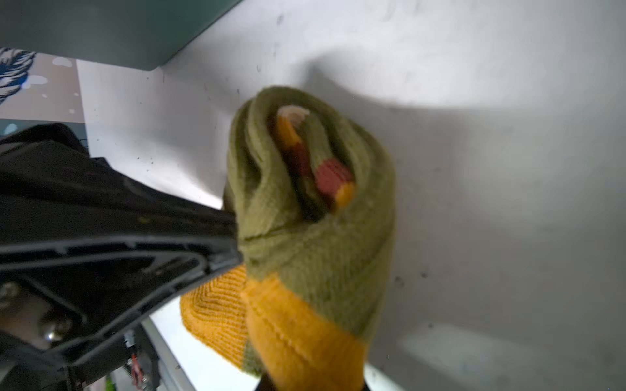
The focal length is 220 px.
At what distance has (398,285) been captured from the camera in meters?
0.078

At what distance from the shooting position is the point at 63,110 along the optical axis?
1.544 ft

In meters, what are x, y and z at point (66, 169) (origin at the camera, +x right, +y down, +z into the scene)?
(-0.082, -0.007, 0.073)

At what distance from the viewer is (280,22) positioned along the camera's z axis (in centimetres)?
8.9

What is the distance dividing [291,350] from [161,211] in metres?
0.060

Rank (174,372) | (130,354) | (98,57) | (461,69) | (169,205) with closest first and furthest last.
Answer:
(461,69), (169,205), (98,57), (174,372), (130,354)

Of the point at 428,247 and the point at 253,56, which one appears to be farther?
the point at 253,56

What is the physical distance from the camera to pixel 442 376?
74 mm

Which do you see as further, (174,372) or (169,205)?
(174,372)

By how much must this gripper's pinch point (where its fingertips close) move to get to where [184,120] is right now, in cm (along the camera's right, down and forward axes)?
(-9.1, -9.9, 6.4)

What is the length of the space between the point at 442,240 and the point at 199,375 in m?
0.266

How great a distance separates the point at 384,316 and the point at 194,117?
0.155m

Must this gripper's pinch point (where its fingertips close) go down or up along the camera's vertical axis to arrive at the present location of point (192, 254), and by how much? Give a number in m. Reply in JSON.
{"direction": "up", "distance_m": 0.030}

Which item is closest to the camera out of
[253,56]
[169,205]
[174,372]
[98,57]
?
[169,205]

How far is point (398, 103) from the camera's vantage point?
0.066m

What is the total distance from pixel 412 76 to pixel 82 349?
0.142 m

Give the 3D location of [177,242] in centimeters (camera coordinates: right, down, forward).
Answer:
(-4.2, 1.5, 6.9)

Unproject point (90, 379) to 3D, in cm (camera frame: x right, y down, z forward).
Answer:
(-31.2, 24.7, 30.7)

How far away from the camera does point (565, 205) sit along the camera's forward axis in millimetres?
49

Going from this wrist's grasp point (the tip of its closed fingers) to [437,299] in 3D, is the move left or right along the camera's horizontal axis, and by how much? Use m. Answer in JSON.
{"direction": "right", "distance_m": 0.042}

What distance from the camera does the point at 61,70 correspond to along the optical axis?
462 millimetres

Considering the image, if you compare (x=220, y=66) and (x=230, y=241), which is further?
(x=220, y=66)

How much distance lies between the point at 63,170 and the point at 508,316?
142 mm

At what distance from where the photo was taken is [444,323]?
0.232 ft

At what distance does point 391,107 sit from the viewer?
6.7 centimetres

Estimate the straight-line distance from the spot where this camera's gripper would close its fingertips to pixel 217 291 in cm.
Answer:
4.2

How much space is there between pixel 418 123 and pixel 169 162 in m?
0.195
